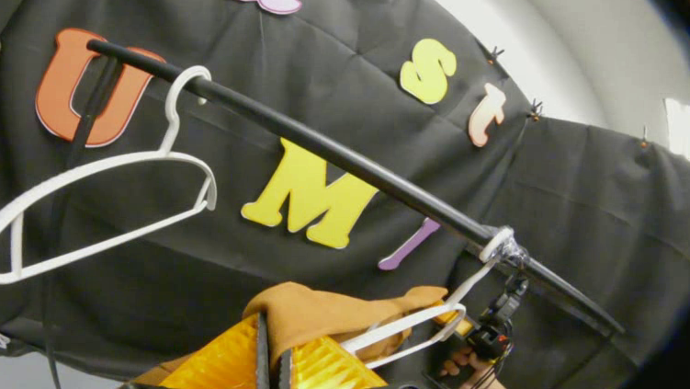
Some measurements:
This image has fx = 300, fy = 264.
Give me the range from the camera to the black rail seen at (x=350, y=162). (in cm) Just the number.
19.2
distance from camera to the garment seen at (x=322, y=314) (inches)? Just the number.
5.3
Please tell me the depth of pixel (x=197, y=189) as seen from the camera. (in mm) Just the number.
605
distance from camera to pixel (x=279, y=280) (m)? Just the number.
0.794
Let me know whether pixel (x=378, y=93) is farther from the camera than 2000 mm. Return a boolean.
false
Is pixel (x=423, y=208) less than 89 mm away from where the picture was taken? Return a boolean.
false
